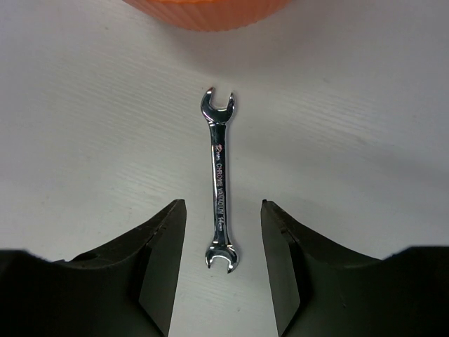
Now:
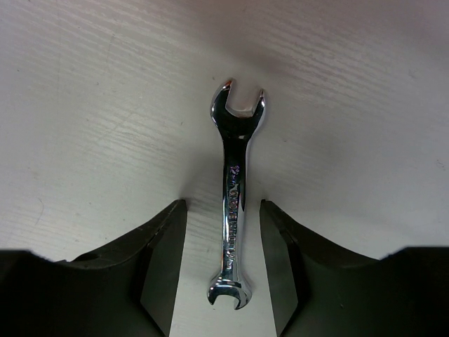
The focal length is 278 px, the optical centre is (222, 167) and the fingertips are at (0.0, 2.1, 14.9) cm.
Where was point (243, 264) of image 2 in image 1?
[232, 228]
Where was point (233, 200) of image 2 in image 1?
[219, 171]
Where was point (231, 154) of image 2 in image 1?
[215, 135]
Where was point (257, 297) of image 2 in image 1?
[246, 262]
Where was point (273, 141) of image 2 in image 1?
[243, 128]
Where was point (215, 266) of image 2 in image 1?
[210, 231]
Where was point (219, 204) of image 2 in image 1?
[210, 176]
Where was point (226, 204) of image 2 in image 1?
[214, 175]
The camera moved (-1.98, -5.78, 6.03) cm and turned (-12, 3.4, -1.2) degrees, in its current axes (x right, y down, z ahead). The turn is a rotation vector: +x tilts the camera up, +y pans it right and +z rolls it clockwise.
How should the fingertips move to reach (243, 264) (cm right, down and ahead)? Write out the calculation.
In image 1: (232, 228)
Lens distortion: small
Corrected for the turn = (232, 228) rotated by (12, -3.4, 1.2) degrees = (215, 169)
Disparity in y = 169 - 264 = -95 px
Pixels from centre = 169 - 167 = 2 px
Depth = (focal length * move down - pixels from centre * move ahead) / disparity = (278 * (-5.78) - 2 * 6.03) / (-95) = (-1606.84 - 12.06) / (-95) = -1618.9 / (-95) = 17.0 cm
Right of the camera = (x - centre x) * depth / focal length = (243 - 222) * 17.0 / 278 = 1.3 cm
Down from the camera = (y - centre y) * depth / focal length = (264 - 167) * 17.0 / 278 = 5.9 cm
Offset = (right, down, depth) - fingertips = (1.3, 5.9, 17.0) - (0.0, 2.1, 14.9) = (1.3, 3.8, 2.1) cm
Between the fingers? no
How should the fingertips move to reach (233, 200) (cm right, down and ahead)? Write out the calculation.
In image 1: (219, 171)
Lens distortion: small
Corrected for the turn = (219, 171) rotated by (12, -3.4, 1.2) degrees = (203, 112)
Disparity in y = 112 - 200 = -88 px
Pixels from centre = 112 - 167 = -55 px
Depth = (focal length * move down - pixels from centre * move ahead) / disparity = (278 * (-5.78) - (-55) * 6.03) / (-88) = (-1606.84 - (-331.65)) / (-88) = -1275.19 / (-88) = 14.5 cm
Right of the camera = (x - centre x) * depth / focal length = (233 - 222) * 14.5 / 278 = 0.6 cm
Down from the camera = (y - centre y) * depth / focal length = (200 - 167) * 14.5 / 278 = 1.7 cm
Offset = (right, down, depth) - fingertips = (0.6, 1.7, 14.5) - (0.0, 2.1, 14.9) = (0.6, -0.4, -0.4) cm
Between the fingers? yes
